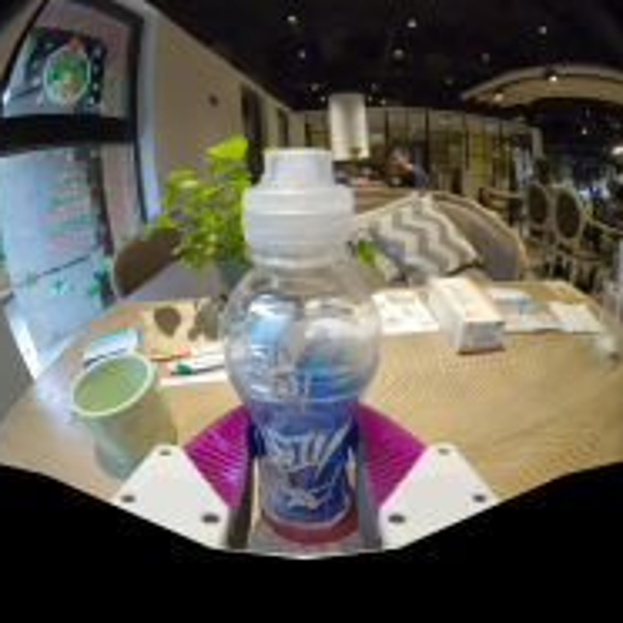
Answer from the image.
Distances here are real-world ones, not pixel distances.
The vector from the point at (108,470) to the point at (470,226) has a length of 1.5 meters.
Along the camera's viewing axis, the point at (75,169) is 0.9 meters out.
In terms of distance to the camera, between the point at (470,226) and the point at (226,72) the larger belongs to the point at (226,72).
By my estimate, the point at (366,202) is 1.4 meters from the camera.
Of the point at (108,470) and the point at (222,105), the one nearer the lens is the point at (108,470).
Relative to the camera, the point at (232,92) sits at a depth of 2.6 meters.
